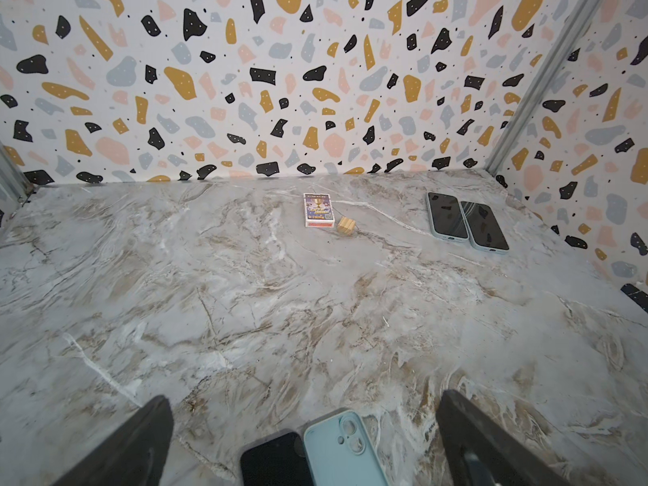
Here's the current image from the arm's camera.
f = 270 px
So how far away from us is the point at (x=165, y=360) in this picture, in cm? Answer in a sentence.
The point at (x=165, y=360) sits 34.3 centimeters from the camera.
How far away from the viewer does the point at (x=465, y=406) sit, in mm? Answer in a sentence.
In this image, the depth of the point at (x=465, y=406) is roughly 84 millimeters.
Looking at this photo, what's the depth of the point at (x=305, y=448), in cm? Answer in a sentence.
The distance between the lens and the point at (x=305, y=448) is 30.4 centimeters.
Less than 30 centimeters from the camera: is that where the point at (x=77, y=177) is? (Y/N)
N.
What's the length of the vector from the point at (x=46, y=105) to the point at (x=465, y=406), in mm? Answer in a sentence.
The distance separating the point at (x=46, y=105) and the point at (x=465, y=406) is roughly 744 millimeters.
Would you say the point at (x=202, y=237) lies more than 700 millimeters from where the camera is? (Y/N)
N.
